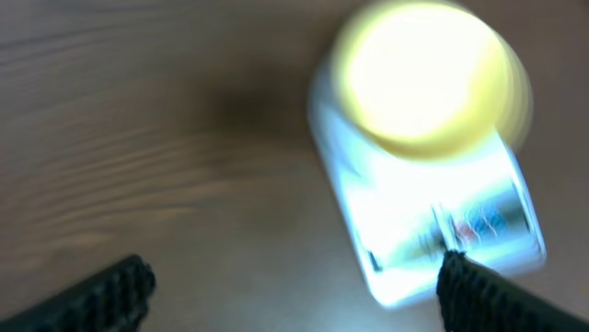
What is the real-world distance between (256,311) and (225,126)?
0.167 meters

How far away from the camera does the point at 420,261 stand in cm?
24.6

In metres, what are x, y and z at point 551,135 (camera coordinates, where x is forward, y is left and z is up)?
(0.279, -0.241, 0.030)

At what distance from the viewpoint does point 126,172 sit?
277mm

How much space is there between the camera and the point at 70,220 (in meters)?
0.270

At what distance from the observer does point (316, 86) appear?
289 mm

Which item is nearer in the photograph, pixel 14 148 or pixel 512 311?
pixel 512 311

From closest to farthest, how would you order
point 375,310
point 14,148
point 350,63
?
point 350,63 < point 375,310 < point 14,148

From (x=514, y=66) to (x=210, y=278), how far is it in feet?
1.152

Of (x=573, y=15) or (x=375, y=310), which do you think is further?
(x=573, y=15)

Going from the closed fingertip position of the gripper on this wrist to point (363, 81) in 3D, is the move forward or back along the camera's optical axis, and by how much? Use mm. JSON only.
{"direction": "forward", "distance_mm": 129}

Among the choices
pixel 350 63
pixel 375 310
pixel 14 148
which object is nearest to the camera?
pixel 350 63

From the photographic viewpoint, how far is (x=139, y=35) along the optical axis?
0.300 m

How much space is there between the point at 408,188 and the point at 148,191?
0.754 ft

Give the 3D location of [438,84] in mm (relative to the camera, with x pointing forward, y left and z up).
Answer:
(236, -113, 65)

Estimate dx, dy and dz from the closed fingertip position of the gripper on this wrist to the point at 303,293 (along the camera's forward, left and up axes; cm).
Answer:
(16.3, -0.7, -7.6)

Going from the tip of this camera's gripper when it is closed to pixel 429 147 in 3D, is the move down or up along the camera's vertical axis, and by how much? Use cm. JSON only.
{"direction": "up", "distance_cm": 4.8}

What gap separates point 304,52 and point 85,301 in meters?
0.275

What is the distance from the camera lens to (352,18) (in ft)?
0.985

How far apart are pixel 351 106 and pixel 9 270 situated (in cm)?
32.6

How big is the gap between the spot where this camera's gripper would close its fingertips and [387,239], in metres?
0.171

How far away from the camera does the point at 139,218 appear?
27.0cm

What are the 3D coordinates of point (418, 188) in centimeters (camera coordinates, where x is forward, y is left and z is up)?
(24.8, -10.1, -1.8)

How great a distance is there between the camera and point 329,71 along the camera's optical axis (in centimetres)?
29.1

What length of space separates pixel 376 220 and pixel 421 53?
13.7 centimetres

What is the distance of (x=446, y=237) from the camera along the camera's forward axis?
24.7 cm

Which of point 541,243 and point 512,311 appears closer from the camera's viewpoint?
point 512,311
